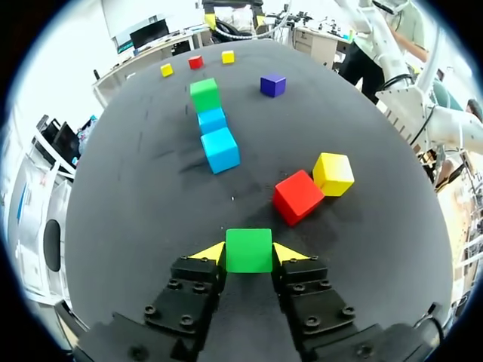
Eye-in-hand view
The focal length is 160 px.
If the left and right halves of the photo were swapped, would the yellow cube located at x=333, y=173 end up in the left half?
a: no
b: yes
b
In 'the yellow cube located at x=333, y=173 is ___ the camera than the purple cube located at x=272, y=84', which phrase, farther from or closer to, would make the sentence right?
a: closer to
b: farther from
a
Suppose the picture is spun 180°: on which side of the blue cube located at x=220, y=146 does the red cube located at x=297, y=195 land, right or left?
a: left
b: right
a
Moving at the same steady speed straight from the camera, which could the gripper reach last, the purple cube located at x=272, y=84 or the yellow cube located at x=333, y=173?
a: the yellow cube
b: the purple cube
b
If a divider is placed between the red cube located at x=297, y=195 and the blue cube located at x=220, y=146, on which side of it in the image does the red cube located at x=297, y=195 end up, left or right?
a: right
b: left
a
